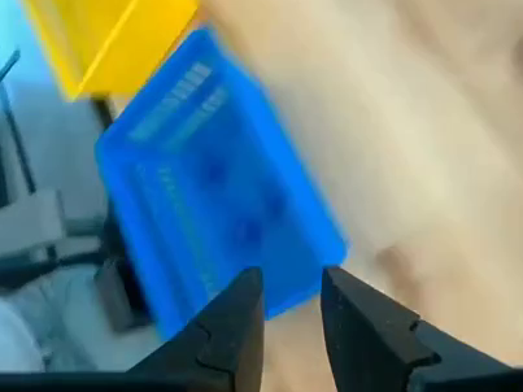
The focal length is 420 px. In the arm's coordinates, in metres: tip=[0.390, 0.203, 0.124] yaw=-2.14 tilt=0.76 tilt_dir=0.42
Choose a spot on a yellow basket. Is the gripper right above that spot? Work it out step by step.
Yellow basket: at (147, 4)
Spot straight below the gripper: (439, 254)
Offset right in the picture: about -0.157 m
Offset up in the picture: about 0.153 m
Picture right, in the arm's axes = (cos(yaw), sin(yaw)) = (cos(-2.14), sin(-2.14)) = (-0.539, -0.842)
Picture up, in the arm's axes = (-sin(yaw), cos(yaw)) = (0.842, -0.539)
Move = offset right * picture right + offset up * picture up = -0.157 * (-0.539, -0.842) + 0.153 * (0.842, -0.539) = (0.213, 0.050) m
Goal = tip + move = (0.390, 0.203) + (0.213, 0.050) = (0.603, 0.253) m
Length of the move = sqrt(0.213^2 + 0.050^2) = 0.219 m
Lined up (within 0.02 m)? 0.219 >= 0.02, so no
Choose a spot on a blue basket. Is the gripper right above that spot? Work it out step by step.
Blue basket: at (221, 210)
Spot straight below the gripper: (439, 254)
Offset right in the picture: about -0.140 m
Offset up in the picture: about 0.024 m
Picture right, in the arm's axes = (cos(yaw), sin(yaw)) = (cos(-2.14), sin(-2.14)) = (-0.539, -0.842)
Picture up, in the arm's axes = (-sin(yaw), cos(yaw)) = (0.842, -0.539)
Move = offset right * picture right + offset up * picture up = -0.140 * (-0.539, -0.842) + 0.024 * (0.842, -0.539) = (0.096, 0.105) m
Goal = tip + move = (0.390, 0.203) + (0.096, 0.105) = (0.486, 0.308) m
Length of the move = sqrt(0.096^2 + 0.105^2) = 0.142 m
Lined up (within 0.02 m)? 0.142 >= 0.02, so no
